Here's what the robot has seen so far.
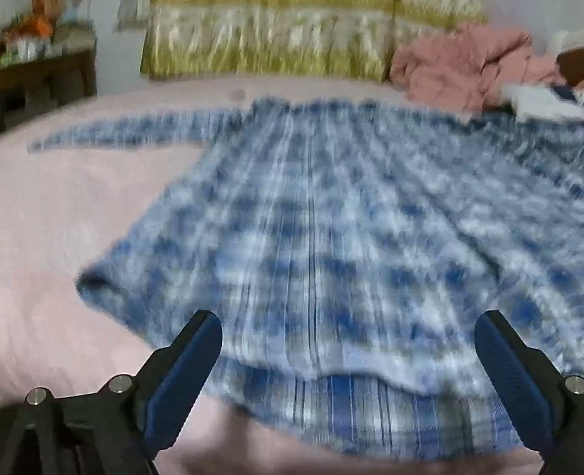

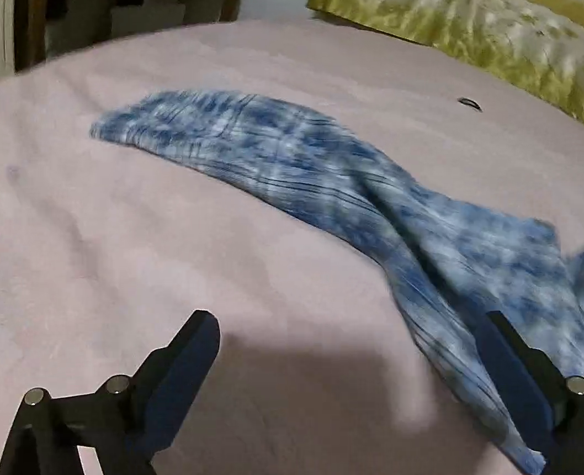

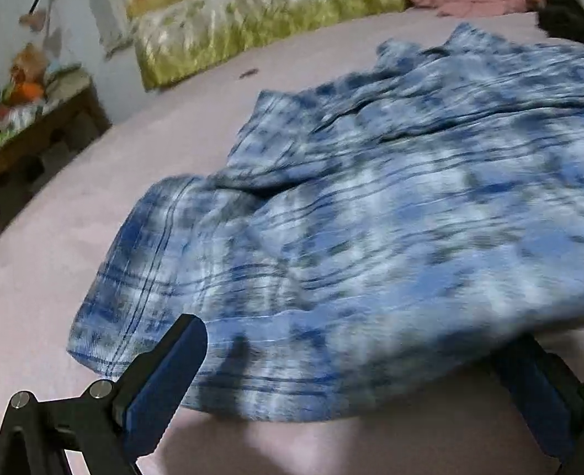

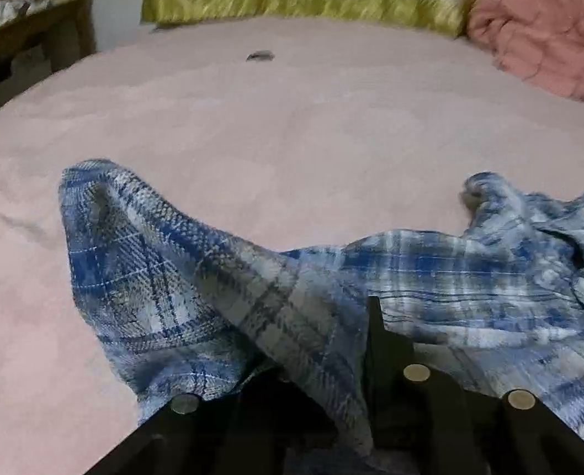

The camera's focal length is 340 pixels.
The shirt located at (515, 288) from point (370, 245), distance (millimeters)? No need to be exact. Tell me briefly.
approx 100 millimetres
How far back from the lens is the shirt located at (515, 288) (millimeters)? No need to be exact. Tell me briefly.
Depth: 182 millimetres.
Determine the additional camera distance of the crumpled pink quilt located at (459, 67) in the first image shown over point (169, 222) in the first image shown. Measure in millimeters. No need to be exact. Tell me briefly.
766 millimetres farther.
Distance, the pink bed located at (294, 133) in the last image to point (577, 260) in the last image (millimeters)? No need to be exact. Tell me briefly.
Best guess: 302 millimetres.
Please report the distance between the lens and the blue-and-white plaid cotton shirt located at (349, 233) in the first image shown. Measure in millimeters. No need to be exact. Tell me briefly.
I'd estimate 284 millimetres.
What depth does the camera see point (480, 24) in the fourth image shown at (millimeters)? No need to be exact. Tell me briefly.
I'd estimate 777 millimetres.
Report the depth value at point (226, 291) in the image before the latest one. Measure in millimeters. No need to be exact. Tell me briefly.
Approximately 155 millimetres.
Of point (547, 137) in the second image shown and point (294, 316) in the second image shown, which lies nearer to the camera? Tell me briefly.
Point (294, 316) in the second image shown is closest.
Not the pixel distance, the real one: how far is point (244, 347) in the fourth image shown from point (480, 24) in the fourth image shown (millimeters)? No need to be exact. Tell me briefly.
They're about 1128 millimetres apart.
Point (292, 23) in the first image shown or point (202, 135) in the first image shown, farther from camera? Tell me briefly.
Point (292, 23) in the first image shown is farther.
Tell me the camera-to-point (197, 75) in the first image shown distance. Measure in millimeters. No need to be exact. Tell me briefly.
1389 millimetres.
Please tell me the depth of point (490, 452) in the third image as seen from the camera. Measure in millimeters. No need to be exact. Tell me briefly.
Roughly 75 millimetres.
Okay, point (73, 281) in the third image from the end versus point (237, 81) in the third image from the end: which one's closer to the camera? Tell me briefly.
I'd say point (73, 281) in the third image from the end.
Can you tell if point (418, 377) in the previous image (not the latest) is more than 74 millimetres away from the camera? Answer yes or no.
yes
